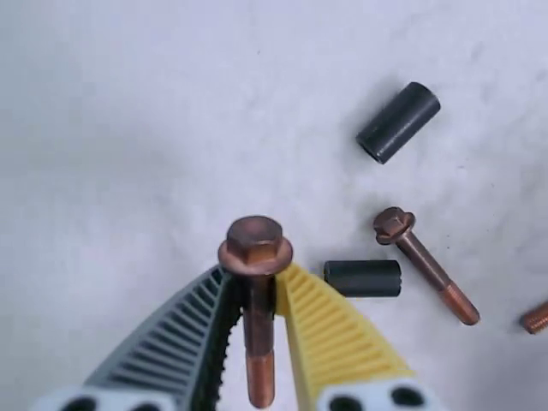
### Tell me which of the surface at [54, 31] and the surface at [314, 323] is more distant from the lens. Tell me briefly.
The surface at [54, 31] lies farther out.

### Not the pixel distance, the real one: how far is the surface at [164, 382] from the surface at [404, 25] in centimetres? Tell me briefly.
Roughly 17.5 cm.

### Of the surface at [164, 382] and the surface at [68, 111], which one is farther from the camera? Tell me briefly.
The surface at [68, 111] sits farther back.

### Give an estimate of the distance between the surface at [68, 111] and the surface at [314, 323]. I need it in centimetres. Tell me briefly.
I'd say 15.8 cm.

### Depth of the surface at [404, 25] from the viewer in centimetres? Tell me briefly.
It's 17.8 cm away.

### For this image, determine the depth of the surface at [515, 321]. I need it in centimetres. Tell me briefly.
Roughly 19.8 cm from the viewpoint.

